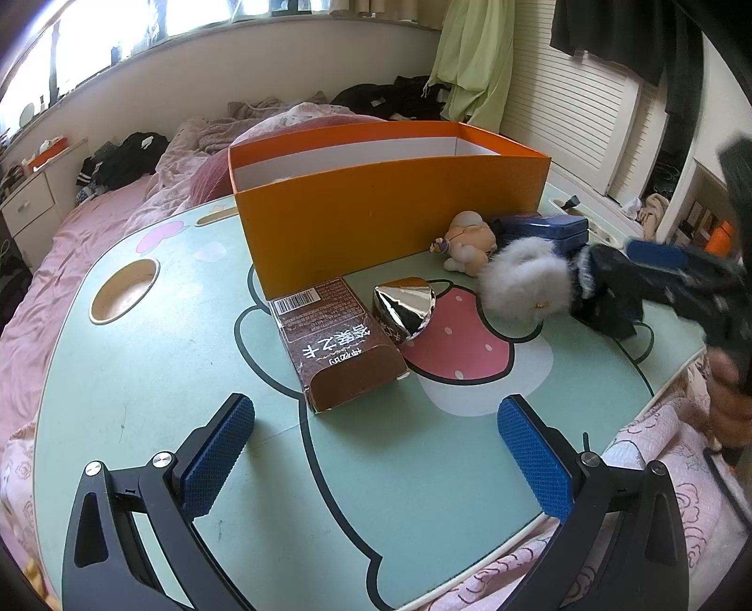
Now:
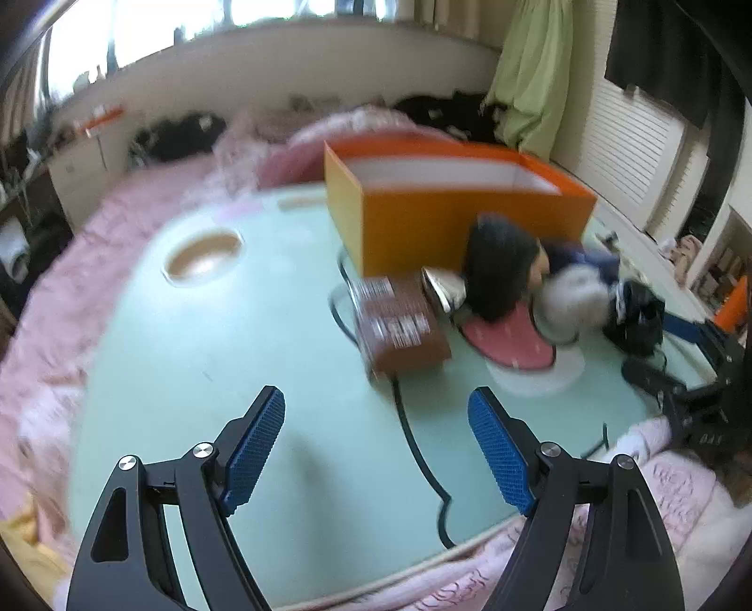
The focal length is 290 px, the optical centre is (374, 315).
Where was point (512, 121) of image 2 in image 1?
[457, 99]
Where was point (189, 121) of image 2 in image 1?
[133, 143]
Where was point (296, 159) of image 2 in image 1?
[222, 168]
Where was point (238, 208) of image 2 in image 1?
[161, 231]
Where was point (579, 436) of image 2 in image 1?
hidden
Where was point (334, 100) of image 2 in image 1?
[274, 102]
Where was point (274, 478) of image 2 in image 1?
hidden
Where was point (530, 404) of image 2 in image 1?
[482, 425]
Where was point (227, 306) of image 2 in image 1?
[140, 344]
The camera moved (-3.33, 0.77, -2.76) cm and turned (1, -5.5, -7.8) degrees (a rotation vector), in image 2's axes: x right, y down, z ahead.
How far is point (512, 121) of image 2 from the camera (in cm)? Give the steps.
In image 1: (457, 99)
Lens distortion: too large to triangulate
Depth ≈ 88.1 cm
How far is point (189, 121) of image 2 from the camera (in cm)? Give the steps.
In image 1: (133, 143)
Lens distortion: too large to triangulate
Depth ≈ 85.3 cm
